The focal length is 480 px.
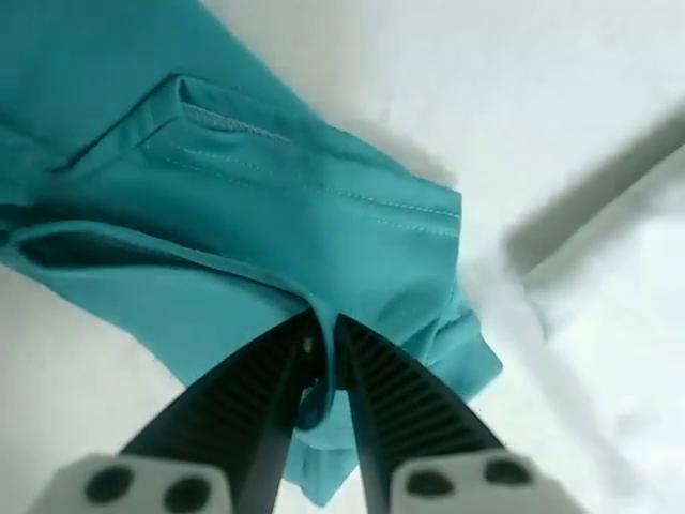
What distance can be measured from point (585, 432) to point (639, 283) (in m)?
0.085

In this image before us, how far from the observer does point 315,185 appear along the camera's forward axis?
0.522ft

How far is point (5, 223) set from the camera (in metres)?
0.158

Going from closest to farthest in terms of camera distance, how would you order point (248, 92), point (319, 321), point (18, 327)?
point (319, 321) < point (248, 92) < point (18, 327)

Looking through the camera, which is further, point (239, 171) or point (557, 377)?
point (557, 377)

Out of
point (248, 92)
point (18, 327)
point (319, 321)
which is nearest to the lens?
point (319, 321)

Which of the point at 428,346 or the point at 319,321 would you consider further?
the point at 428,346

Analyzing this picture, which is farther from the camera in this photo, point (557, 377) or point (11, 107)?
point (557, 377)

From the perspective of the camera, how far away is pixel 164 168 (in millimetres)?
156

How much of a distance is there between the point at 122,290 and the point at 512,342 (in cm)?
14.7

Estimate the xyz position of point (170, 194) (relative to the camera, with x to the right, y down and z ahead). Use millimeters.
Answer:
(-60, -21, 158)

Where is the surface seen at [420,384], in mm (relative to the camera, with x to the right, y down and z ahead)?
(14, 27, 103)

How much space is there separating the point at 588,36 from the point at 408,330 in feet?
0.368

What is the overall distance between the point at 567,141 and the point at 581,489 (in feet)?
0.531

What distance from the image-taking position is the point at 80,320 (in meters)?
0.189

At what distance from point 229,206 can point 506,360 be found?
125 millimetres

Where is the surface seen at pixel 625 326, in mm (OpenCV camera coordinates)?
(93, 23, 165)

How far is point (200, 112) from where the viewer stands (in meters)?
0.152

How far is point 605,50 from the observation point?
0.514ft

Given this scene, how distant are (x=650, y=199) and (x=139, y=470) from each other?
162mm

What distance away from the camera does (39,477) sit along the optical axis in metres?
0.217

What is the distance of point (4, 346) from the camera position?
0.632ft

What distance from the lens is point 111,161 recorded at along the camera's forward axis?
155mm
